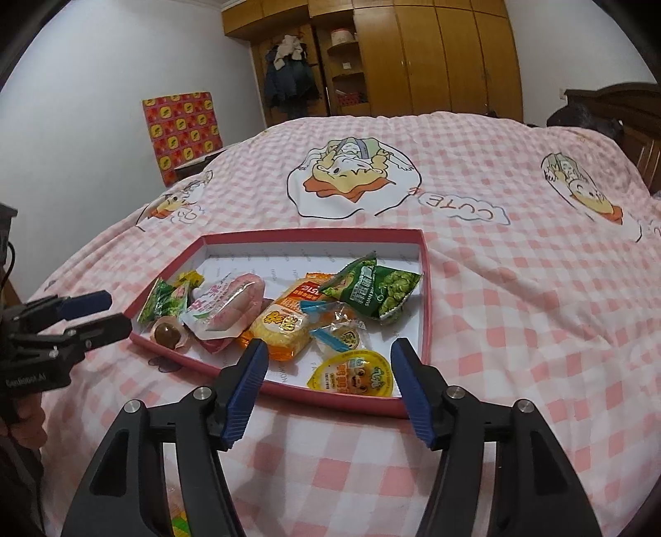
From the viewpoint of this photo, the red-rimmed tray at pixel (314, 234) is 10.7 inches away.
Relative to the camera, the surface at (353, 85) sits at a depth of 90.5 inches.
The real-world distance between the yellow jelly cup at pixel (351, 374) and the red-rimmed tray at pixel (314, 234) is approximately 6.8 inches.
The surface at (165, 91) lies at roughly 53.1 inches from the camera.
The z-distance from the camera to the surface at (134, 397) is 5.3 inches.
